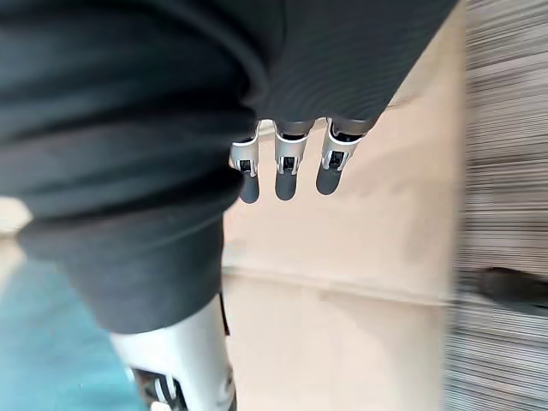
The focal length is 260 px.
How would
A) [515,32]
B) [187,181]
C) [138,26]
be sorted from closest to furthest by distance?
[138,26], [187,181], [515,32]

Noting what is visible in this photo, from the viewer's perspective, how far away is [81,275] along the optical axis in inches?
2.44

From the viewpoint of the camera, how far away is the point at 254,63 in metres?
0.054

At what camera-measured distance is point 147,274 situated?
0.064m

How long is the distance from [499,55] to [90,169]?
0.721 m

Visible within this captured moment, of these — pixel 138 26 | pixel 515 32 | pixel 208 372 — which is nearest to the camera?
pixel 138 26

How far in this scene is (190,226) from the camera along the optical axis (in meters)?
0.063

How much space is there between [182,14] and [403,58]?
0.058 meters

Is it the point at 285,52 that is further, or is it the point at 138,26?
the point at 285,52

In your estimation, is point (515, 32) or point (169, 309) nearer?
point (169, 309)

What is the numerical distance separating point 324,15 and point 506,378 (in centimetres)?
59.2

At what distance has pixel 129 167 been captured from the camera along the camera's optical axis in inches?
1.91

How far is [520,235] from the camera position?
430mm

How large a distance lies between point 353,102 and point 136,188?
0.066m

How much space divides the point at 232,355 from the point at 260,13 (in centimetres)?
35.7

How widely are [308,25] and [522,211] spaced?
0.571 meters

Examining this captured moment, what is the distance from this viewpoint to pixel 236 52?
4.8 cm

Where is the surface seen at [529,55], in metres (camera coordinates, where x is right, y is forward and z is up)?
(0.485, 0.461, 0.300)

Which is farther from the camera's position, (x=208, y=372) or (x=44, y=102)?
(x=208, y=372)

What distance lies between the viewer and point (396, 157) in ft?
1.026

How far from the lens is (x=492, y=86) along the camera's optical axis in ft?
1.602

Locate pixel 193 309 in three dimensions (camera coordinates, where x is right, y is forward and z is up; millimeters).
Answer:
(-21, 73, -26)

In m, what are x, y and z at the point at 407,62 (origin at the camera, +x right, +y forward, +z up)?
(0.037, 0.069, 0.041)
